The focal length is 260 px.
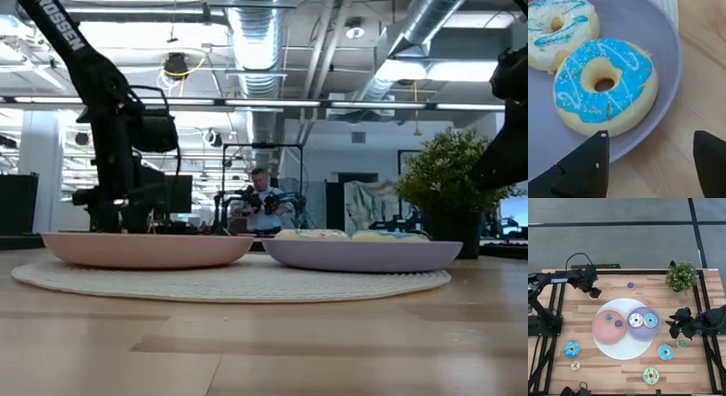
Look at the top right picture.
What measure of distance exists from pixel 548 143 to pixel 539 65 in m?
0.069

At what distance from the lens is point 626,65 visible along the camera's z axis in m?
0.199

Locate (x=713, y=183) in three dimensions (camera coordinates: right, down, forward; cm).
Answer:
(2.9, 2.8, 8.8)

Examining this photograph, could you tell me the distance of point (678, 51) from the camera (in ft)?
0.674

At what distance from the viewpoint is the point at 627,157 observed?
200 mm

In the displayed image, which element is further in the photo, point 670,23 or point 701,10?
point 701,10

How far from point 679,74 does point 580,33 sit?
0.306 feet

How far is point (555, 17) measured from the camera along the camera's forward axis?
24.4cm

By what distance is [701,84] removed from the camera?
0.220 metres

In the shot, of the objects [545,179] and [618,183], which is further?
[618,183]

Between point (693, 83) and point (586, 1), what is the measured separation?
0.126 meters

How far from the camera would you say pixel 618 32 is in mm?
254

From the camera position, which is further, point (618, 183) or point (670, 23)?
point (670, 23)

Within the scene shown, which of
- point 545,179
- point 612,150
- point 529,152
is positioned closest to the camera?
point 545,179

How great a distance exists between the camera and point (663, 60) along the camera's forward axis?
8.64 inches

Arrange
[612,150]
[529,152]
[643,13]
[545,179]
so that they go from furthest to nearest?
[643,13]
[529,152]
[612,150]
[545,179]

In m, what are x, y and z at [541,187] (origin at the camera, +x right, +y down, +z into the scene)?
(-0.020, 0.021, 0.062)

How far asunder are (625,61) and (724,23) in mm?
113

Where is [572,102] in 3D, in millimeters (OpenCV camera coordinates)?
(-39, 2, 191)

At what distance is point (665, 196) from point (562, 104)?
3.81 inches

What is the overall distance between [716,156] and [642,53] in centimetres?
13.2

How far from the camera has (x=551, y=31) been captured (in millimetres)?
248

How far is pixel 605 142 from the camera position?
0.096 meters
